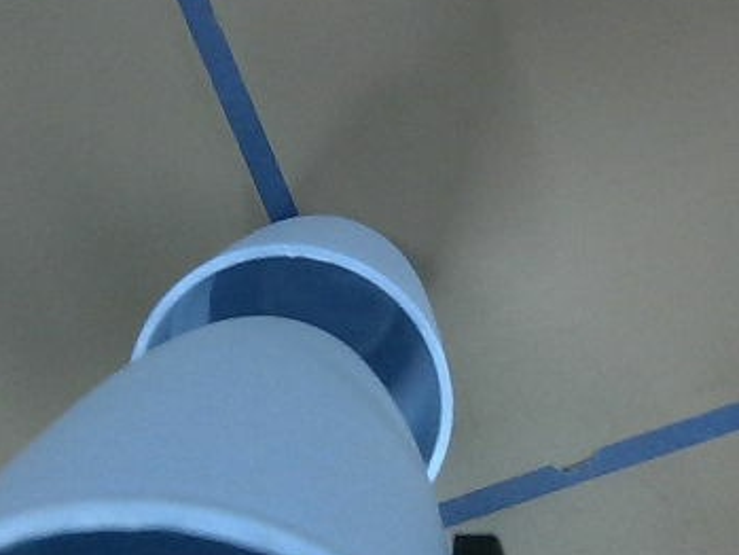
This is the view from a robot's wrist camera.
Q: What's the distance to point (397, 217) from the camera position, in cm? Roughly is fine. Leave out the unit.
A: 33
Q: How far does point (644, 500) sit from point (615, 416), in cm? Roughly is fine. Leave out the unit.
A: 3
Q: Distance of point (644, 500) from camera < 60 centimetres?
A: yep
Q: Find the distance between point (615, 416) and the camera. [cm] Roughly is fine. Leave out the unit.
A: 34
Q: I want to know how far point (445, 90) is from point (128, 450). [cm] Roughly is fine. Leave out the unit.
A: 22
